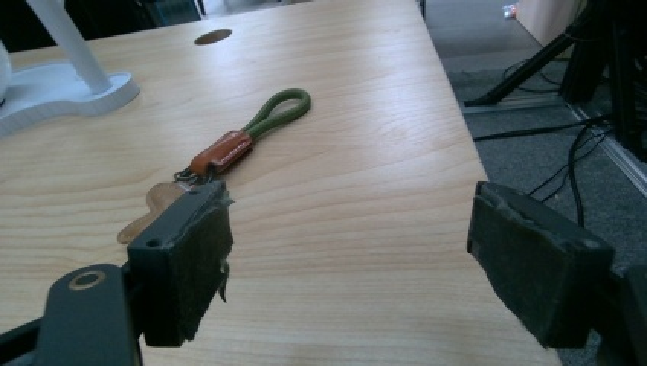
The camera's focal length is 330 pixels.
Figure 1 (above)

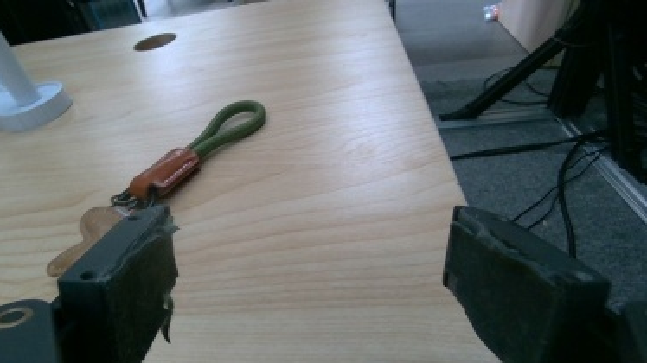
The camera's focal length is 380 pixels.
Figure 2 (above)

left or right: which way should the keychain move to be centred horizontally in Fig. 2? right
